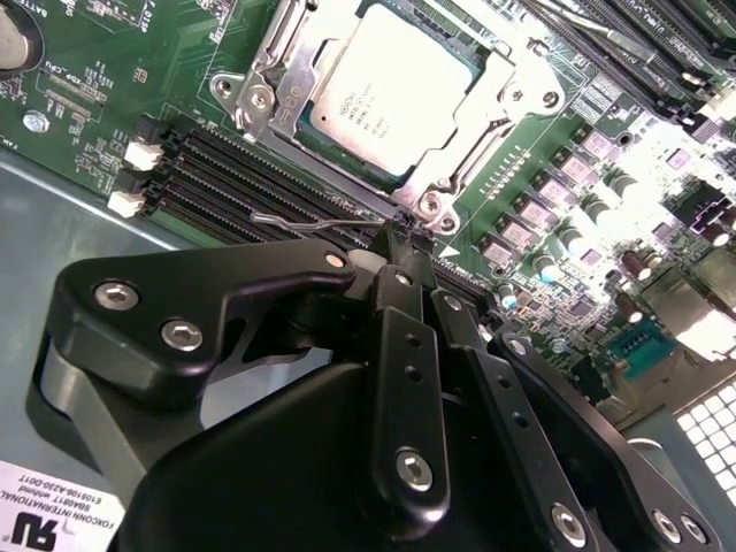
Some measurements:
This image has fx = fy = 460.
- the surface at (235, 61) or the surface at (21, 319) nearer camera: the surface at (235, 61)
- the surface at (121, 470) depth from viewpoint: 6.5 cm
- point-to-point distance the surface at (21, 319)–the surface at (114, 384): 17.7 cm
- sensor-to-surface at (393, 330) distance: 9.4 cm
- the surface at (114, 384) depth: 6.8 cm
